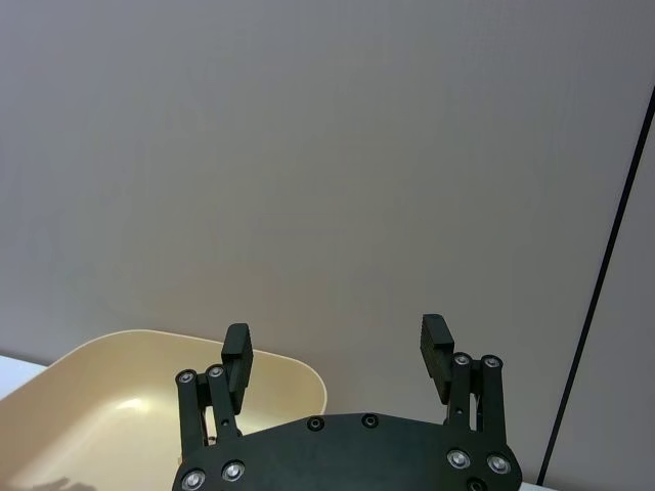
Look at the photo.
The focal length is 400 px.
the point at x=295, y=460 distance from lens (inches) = 4.0
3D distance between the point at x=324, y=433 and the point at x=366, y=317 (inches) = 8.4
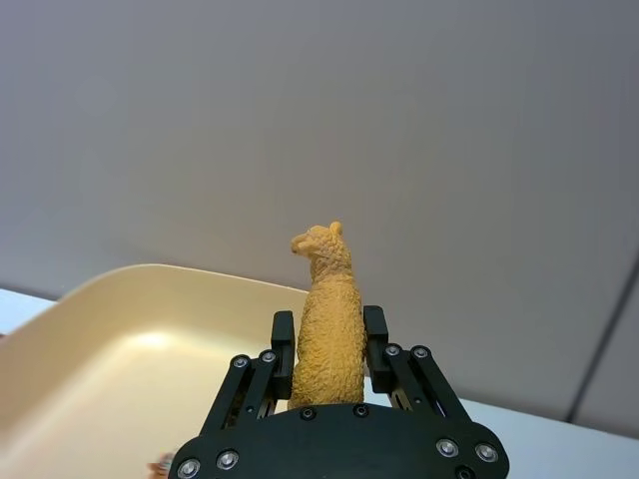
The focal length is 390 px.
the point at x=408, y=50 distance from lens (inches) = 8.9
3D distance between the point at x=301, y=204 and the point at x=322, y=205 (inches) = 0.7
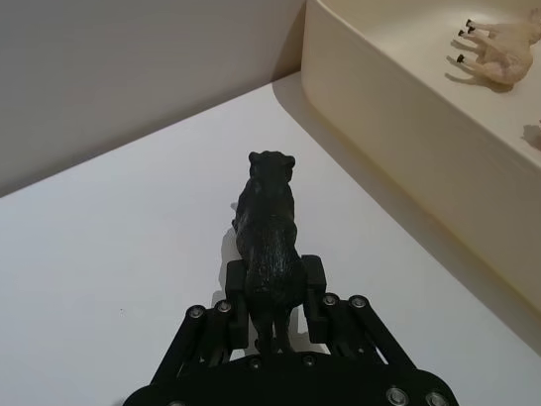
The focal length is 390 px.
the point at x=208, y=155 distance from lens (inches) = 9.7
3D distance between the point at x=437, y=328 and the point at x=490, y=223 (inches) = 2.3
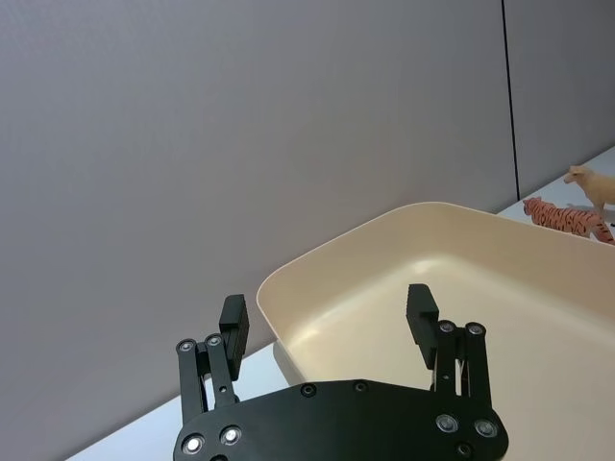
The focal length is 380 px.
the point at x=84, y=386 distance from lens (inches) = 13.6
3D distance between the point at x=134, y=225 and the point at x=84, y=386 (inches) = 6.3
